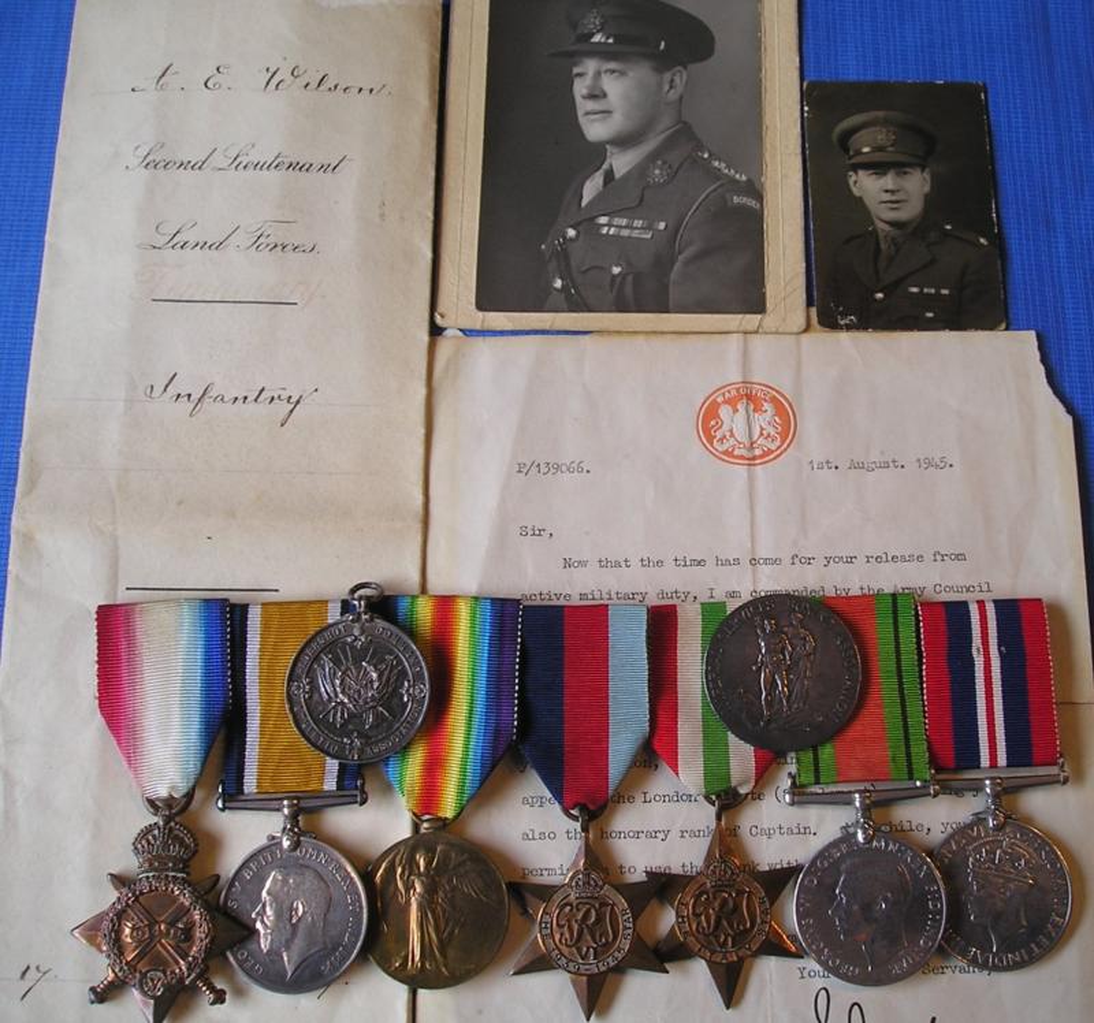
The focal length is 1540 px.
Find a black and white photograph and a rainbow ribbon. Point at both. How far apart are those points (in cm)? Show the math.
Black and white photograph: at (903, 205), depth: about 40.0 cm
Rainbow ribbon: at (456, 698), depth: about 35.8 cm
Gap across the image: about 16.7 cm
Depth gap = 40.0 - 35.8 = 4.2 cm
Distance = sqrt(gap across the image^2 + depth gap^2) = sqrt(16.7^2 + 4.2^2) = 17.2 cm
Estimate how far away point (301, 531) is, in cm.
37.3
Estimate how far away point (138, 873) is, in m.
0.354
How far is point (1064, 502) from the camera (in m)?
0.378
